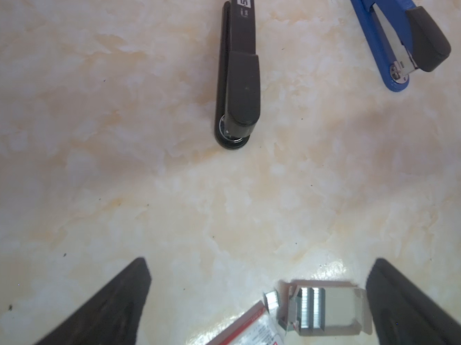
Query: Work out how much the end effector should move sideways and vertically to point at the stapler at (408,42). [cm]
Result: 17.3 centimetres right and 6.1 centimetres up
